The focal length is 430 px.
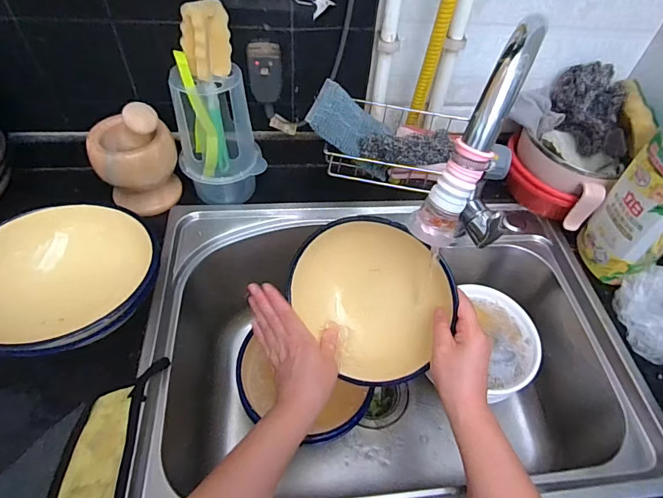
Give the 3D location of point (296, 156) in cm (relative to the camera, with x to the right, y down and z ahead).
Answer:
(-5.4, -14.5, 66.9)

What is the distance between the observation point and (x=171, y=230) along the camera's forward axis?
596mm

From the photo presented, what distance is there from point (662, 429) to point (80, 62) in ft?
2.893

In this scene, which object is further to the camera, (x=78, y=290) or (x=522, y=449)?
(x=522, y=449)

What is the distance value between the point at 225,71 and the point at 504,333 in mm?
527

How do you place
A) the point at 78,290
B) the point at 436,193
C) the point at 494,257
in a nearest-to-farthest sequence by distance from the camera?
the point at 436,193
the point at 78,290
the point at 494,257

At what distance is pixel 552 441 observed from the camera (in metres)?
0.599

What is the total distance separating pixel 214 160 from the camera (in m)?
0.583

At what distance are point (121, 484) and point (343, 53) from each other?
556 millimetres

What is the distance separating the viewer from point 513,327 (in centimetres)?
62.3

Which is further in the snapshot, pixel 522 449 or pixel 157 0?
pixel 522 449

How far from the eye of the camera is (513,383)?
566 millimetres

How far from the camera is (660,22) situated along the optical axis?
22.81 inches

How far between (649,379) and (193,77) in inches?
25.72

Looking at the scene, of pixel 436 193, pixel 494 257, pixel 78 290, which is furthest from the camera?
pixel 494 257

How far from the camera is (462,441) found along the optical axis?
40.4 centimetres

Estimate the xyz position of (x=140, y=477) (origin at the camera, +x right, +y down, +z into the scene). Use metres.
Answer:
(-0.181, 0.217, 0.416)

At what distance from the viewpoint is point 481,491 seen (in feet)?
1.252

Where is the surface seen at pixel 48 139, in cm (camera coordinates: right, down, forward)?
(-40.8, -15.9, 63.1)

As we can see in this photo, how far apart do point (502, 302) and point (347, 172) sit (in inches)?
12.75

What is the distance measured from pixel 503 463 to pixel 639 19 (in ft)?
2.020

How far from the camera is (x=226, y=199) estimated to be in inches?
25.66
